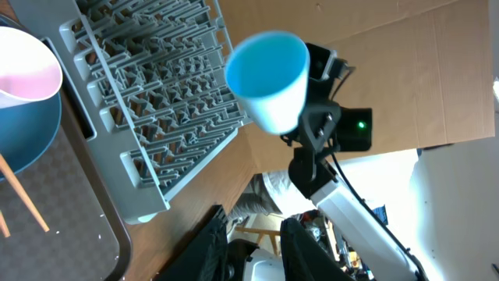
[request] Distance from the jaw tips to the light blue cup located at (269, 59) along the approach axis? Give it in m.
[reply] 0.152 m.
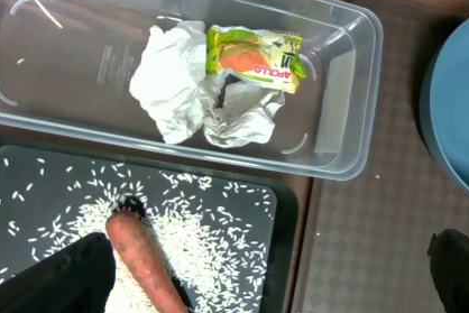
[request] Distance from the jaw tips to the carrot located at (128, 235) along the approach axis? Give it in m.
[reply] 0.151 m.
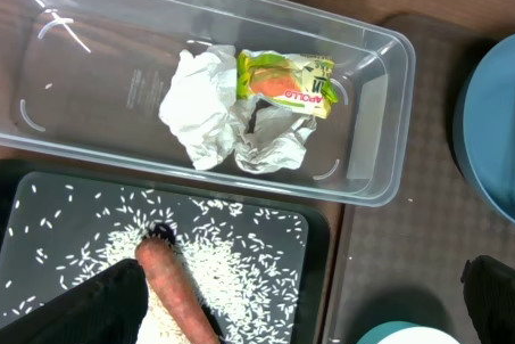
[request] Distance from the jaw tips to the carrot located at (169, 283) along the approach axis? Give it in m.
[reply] 0.145 m.
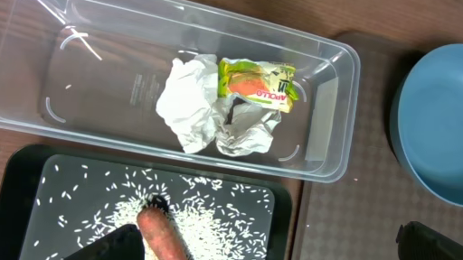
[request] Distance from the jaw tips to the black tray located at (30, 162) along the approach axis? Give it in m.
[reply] 0.177 m.
